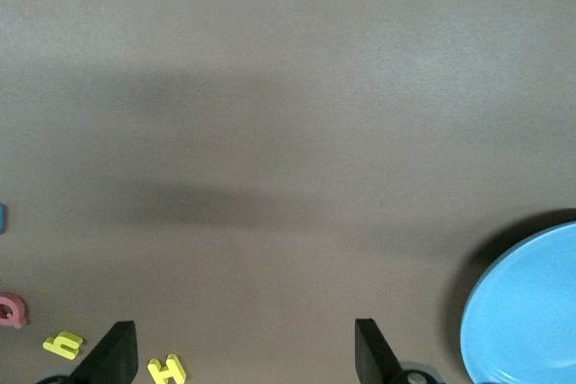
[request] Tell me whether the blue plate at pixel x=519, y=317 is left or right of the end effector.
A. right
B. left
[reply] A
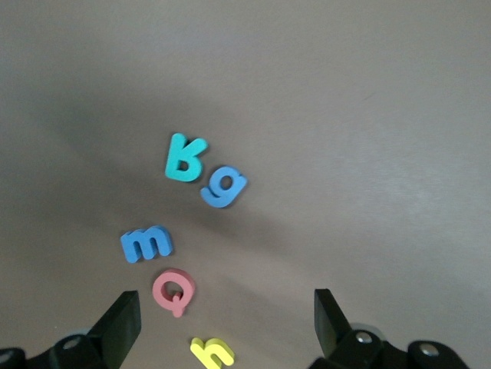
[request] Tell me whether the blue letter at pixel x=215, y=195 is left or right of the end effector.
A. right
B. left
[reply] B
